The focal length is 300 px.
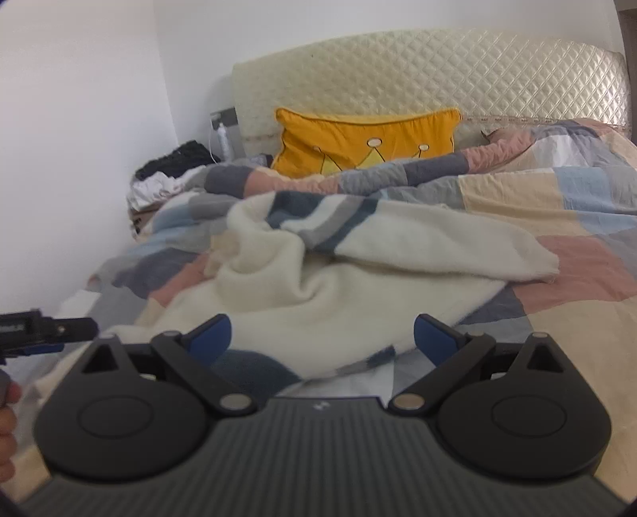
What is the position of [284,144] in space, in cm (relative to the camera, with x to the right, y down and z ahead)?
(-14.3, -39.5, 106.2)

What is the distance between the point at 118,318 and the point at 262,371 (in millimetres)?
331

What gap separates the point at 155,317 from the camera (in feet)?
1.395

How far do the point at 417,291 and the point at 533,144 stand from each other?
0.654 m

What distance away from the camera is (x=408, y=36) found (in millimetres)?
881

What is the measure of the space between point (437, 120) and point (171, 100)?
1450mm

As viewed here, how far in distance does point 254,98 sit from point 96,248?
0.992 metres

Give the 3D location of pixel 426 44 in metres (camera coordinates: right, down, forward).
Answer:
(0.392, -0.775, 0.874)

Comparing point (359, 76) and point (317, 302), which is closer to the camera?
point (317, 302)

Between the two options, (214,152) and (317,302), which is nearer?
(317,302)

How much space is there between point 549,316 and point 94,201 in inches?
60.92

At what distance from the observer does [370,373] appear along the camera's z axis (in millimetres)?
260

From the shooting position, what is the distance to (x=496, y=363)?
7.5cm

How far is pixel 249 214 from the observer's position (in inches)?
19.43

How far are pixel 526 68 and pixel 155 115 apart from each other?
6.001 feet

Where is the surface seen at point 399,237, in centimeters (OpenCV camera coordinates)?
(11.2, -1.8, 42.7)

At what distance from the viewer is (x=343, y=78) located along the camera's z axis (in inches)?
40.35

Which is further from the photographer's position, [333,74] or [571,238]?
[333,74]

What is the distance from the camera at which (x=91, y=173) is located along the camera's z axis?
101.4cm

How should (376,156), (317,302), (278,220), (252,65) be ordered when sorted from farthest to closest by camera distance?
(252,65)
(376,156)
(278,220)
(317,302)

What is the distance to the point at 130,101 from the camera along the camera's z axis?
3.845ft

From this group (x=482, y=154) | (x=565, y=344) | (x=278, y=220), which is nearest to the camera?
(x=565, y=344)

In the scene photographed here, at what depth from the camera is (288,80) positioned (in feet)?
3.591
